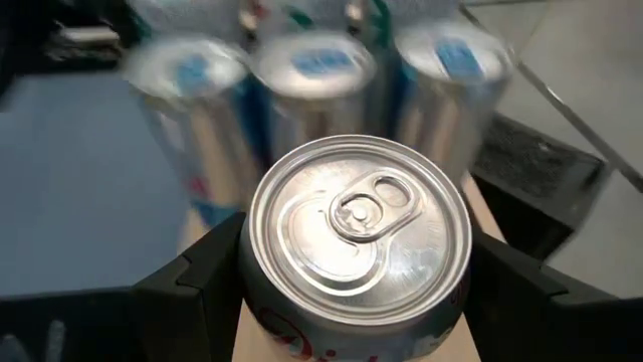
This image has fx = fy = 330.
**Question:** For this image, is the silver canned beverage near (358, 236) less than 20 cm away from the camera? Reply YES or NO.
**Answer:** YES

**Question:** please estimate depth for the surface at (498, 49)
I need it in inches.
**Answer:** 5.9 in

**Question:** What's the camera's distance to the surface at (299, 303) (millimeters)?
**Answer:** 72 mm

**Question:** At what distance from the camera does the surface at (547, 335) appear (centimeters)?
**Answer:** 6.4 cm

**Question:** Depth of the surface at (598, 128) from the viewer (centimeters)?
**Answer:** 152.6 cm

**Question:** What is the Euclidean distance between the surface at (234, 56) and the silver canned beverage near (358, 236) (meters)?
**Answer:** 0.112 m

